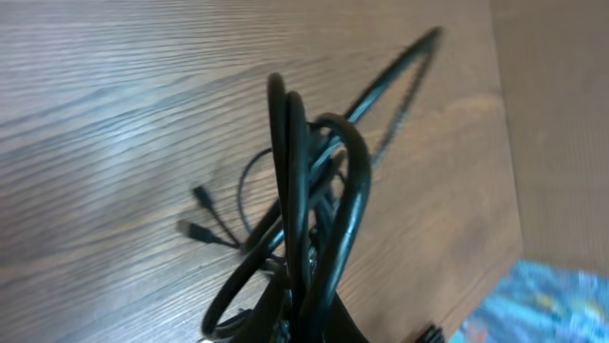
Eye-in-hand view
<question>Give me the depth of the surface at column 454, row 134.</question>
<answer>59.5 cm</answer>
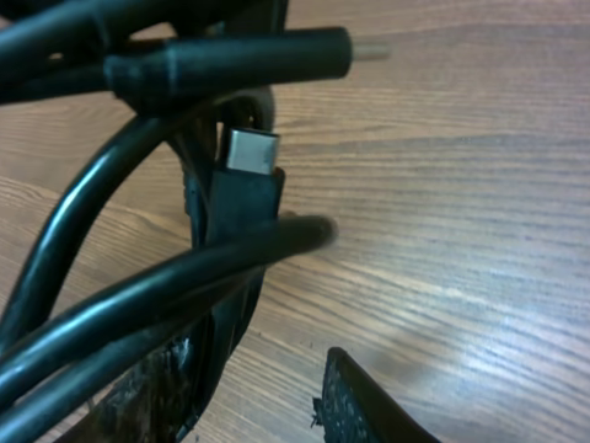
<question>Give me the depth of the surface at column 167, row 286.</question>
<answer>7.9 cm</answer>
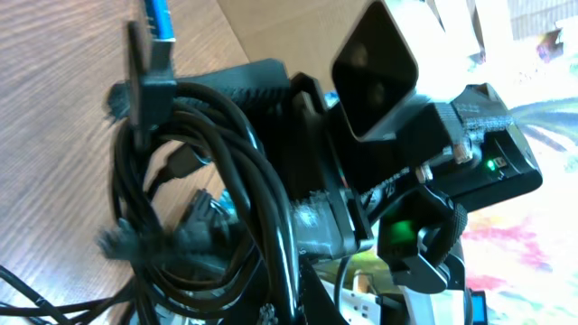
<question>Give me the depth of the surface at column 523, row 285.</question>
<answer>128.6 cm</answer>
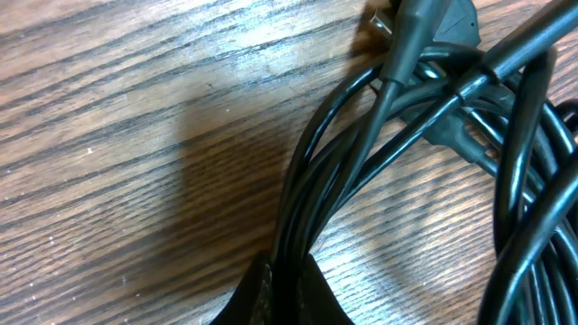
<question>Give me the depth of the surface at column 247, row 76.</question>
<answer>8.8 cm</answer>
